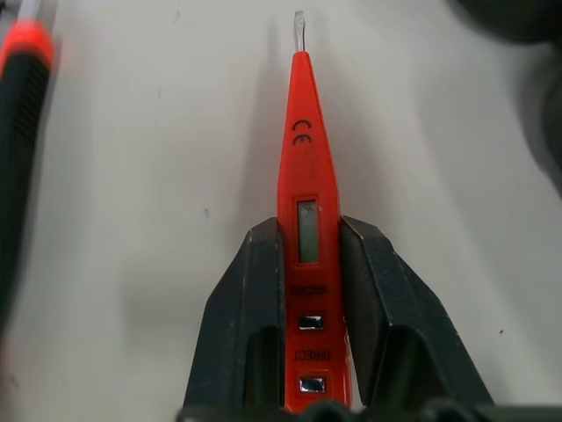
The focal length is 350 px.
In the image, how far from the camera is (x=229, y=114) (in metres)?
0.11

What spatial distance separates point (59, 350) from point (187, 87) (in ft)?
0.29

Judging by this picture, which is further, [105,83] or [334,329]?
[105,83]

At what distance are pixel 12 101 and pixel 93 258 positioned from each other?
0.182 ft

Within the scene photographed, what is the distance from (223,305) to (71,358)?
57 millimetres

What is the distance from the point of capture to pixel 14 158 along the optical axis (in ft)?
0.34

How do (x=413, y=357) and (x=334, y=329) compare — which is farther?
(x=334, y=329)

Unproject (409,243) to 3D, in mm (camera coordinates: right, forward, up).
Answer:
(37, 98, -9)

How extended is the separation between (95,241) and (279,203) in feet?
0.18

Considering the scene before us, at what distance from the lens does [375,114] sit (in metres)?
0.11

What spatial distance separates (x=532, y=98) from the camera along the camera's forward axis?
11.1 centimetres

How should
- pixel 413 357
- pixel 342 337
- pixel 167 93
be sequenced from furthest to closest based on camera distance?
pixel 167 93 > pixel 342 337 > pixel 413 357

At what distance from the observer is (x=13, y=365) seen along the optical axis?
0.09 metres

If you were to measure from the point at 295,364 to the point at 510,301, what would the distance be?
0.206ft

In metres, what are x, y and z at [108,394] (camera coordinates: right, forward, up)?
(-0.045, 0.089, -0.048)

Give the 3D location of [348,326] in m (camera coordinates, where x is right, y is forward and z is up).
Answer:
(0.016, 0.083, -0.028)

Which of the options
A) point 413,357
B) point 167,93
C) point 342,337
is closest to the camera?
point 413,357

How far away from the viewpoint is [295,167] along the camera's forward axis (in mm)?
96

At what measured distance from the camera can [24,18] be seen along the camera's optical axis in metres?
0.12

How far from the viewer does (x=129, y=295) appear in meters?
0.10

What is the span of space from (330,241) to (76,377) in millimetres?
76

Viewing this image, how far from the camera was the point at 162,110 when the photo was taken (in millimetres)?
113
